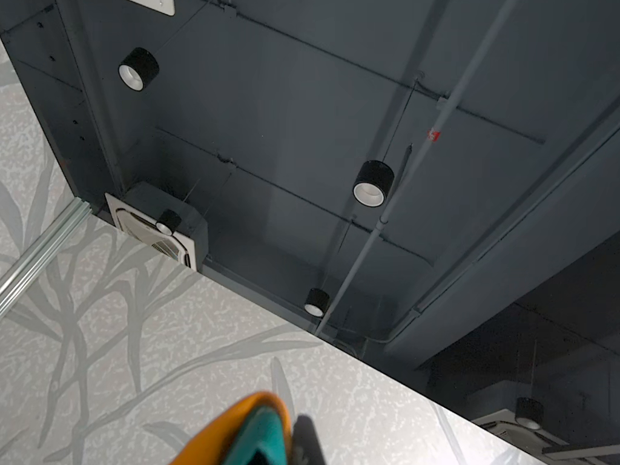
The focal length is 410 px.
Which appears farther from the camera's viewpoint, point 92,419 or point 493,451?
point 493,451

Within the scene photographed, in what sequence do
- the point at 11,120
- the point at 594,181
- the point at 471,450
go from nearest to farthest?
the point at 11,120
the point at 471,450
the point at 594,181

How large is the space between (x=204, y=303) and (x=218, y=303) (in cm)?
2.5

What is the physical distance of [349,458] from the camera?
27.42 inches

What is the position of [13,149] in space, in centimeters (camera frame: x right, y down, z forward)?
(-45.9, -11.9, 58.4)

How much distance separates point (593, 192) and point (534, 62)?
0.704 meters

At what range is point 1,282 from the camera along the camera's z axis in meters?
0.677

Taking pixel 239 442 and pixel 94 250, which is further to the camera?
pixel 94 250

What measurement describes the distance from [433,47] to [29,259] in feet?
7.541

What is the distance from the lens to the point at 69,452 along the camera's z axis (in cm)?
61.5

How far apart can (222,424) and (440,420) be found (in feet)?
2.487

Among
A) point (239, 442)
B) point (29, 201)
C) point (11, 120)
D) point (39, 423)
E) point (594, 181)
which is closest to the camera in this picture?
point (239, 442)

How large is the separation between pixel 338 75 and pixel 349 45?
0.211m

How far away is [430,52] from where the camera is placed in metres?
2.390

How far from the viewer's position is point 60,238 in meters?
0.747

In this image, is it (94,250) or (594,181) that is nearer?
(94,250)

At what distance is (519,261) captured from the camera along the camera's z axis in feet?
8.520

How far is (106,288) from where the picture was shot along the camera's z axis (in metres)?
0.740

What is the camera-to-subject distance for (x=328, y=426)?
0.712 m

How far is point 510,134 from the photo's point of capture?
2576 mm

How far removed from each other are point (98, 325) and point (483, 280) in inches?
104.62

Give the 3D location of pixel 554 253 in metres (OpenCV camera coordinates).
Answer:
(1.360, 0.101, 2.438)

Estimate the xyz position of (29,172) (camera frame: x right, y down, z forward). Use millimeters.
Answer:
(-468, -93, 635)
